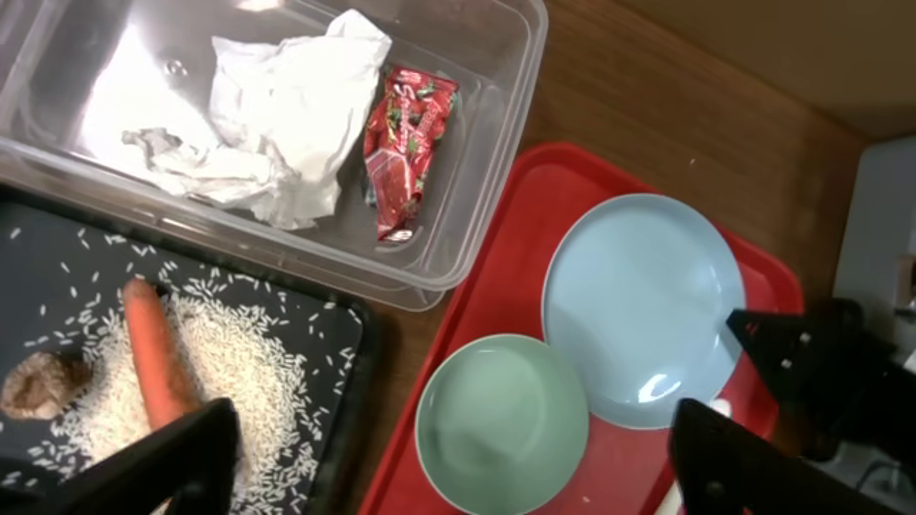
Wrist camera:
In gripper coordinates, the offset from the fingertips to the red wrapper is 1.5 in left, 0.4 in up and 10.4 in forward.
